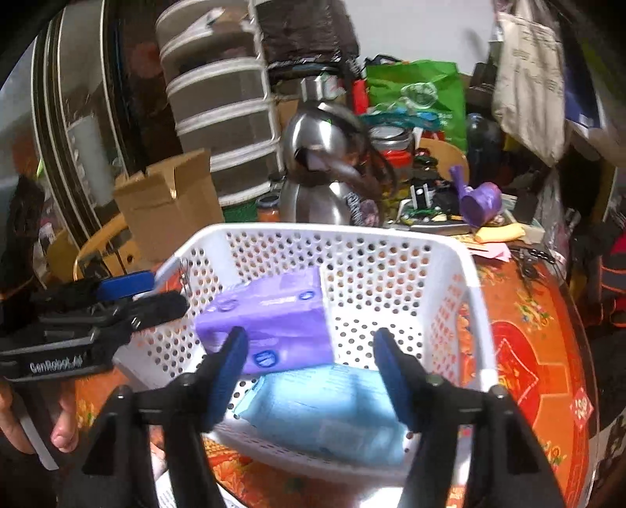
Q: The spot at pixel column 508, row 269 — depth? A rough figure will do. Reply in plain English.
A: Measured from the camera, the spot at pixel column 508, row 269 is 31cm away.
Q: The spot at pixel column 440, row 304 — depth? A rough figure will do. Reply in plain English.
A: Measured from the camera, the spot at pixel column 440, row 304 is 22cm away.
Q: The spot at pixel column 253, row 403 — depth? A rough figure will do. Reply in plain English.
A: Measured from the camera, the spot at pixel column 253, row 403 is 19cm away.
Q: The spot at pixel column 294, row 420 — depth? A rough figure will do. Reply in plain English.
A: Measured from the camera, the spot at pixel column 294, row 420 is 17cm away.
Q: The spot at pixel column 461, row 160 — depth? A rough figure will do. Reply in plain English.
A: Measured from the camera, the spot at pixel column 461, row 160 is 64cm away.
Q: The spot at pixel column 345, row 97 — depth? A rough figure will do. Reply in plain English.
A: Measured from the camera, the spot at pixel column 345, row 97 is 69cm away.
